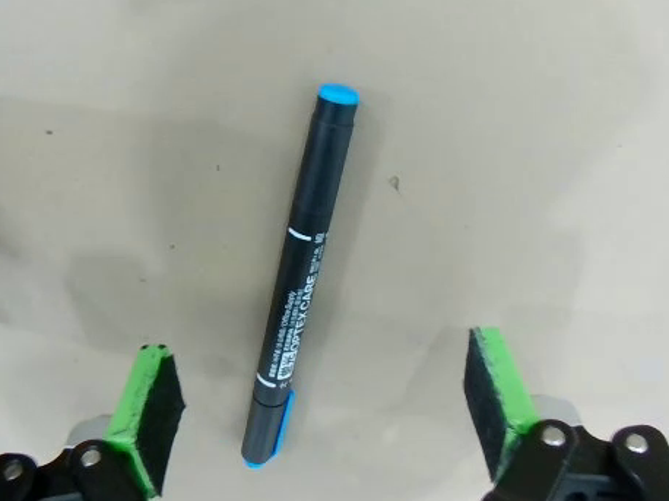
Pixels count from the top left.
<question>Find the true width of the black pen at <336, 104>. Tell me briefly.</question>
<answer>From the image, the width of the black pen at <336, 104> is estimated at 0.4 in.</answer>
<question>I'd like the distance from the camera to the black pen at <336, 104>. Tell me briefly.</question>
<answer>The camera is separated from the black pen at <336, 104> by 4.4 in.</answer>
